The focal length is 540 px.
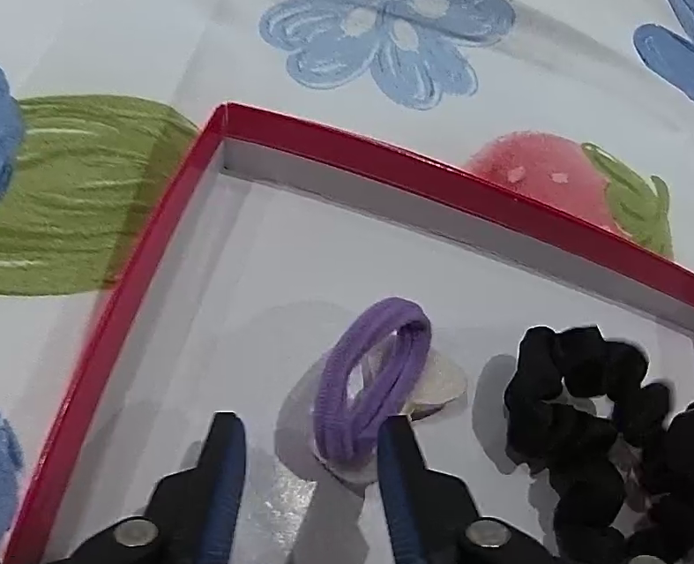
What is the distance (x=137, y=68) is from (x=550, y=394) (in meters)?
0.16

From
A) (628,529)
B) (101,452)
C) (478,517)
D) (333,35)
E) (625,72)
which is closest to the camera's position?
(478,517)

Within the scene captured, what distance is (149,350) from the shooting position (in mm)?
131

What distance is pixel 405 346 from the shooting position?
0.471 feet

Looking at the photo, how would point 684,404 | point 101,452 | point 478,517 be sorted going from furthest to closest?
point 684,404, point 101,452, point 478,517

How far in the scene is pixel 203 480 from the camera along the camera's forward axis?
3.62 inches

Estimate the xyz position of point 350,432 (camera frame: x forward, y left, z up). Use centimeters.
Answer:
(13.0, -0.1, -3.7)

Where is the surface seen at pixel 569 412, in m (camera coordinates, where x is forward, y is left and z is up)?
(0.145, -0.064, -0.037)

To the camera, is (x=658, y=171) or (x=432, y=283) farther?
(x=658, y=171)

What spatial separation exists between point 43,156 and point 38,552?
0.348 feet

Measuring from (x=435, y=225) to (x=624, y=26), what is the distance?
0.671ft

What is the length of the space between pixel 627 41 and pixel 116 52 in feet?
0.86

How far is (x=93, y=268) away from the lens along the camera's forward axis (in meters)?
0.13

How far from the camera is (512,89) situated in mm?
213

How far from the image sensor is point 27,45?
147 mm

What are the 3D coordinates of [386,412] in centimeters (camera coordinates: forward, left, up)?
(13.5, -1.0, -3.3)

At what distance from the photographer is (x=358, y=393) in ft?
0.45

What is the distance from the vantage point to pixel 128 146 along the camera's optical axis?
5.90 inches

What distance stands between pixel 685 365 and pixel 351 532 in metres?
0.15

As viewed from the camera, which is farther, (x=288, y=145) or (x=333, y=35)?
(x=333, y=35)

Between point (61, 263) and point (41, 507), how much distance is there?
0.209ft

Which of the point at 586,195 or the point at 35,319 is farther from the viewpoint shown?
the point at 586,195

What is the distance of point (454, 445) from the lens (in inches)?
5.80
